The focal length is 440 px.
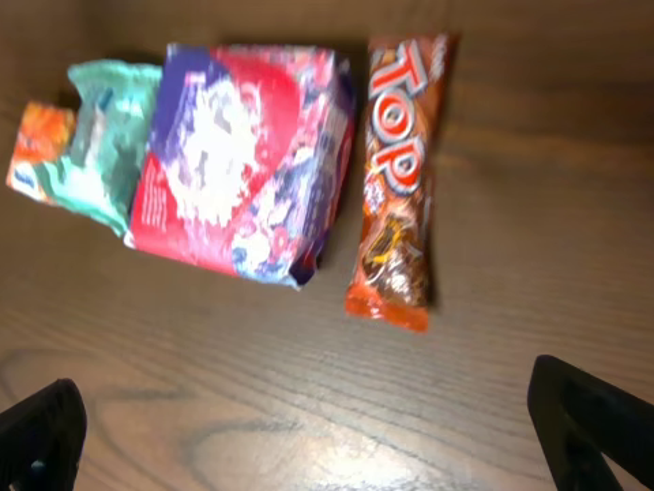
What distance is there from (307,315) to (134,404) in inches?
6.27

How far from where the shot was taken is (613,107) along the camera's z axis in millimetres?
245

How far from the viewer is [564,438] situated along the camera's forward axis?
84 millimetres

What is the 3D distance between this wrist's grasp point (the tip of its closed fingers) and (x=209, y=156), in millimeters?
176

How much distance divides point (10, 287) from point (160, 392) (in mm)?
183

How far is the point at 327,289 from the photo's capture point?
286 millimetres

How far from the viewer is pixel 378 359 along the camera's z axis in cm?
27.5

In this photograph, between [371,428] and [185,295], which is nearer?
[371,428]

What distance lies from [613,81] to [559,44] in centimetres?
3.5

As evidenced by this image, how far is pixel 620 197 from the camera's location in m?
0.24

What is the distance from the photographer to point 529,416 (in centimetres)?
9.4

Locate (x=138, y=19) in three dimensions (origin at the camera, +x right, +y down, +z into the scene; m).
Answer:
(-0.152, -0.182, 0.343)

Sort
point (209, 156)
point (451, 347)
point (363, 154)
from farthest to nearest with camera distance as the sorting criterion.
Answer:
point (363, 154) → point (451, 347) → point (209, 156)

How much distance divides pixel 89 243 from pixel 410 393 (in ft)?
0.90

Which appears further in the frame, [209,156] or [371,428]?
[371,428]

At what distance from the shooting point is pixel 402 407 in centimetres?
26.9

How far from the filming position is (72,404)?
85 millimetres

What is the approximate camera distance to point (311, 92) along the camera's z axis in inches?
9.28

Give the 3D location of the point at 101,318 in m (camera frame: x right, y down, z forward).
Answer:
(-0.181, 0.059, 0.341)

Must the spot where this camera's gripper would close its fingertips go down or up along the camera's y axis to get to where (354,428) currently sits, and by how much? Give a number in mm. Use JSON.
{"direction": "down", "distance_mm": 80}

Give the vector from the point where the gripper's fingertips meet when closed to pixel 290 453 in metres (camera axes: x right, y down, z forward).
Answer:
(-0.016, 0.102, 0.194)

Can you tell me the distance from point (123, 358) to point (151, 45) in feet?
0.81

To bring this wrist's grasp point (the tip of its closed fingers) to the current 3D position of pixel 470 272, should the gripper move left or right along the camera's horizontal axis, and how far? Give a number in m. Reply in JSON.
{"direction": "right", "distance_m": 0.090}

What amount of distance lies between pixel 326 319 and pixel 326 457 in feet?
0.29

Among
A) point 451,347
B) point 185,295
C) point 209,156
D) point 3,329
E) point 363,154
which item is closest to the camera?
point 209,156

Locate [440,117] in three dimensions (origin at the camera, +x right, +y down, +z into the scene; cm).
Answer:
(6.8, -7.6, 27.0)

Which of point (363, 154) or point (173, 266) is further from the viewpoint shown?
point (173, 266)
